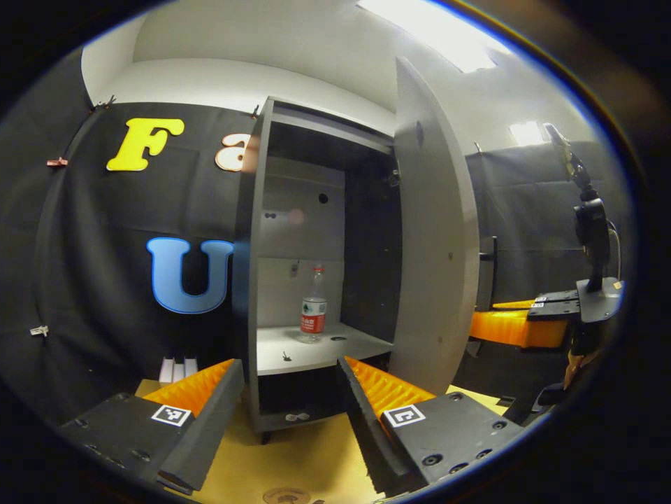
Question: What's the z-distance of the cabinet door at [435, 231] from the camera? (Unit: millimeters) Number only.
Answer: 442

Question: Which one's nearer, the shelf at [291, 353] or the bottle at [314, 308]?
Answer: shelf

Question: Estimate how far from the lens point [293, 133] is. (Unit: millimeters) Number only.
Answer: 461

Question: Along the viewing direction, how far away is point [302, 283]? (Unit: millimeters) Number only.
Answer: 703

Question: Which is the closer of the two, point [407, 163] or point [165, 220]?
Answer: point [407, 163]

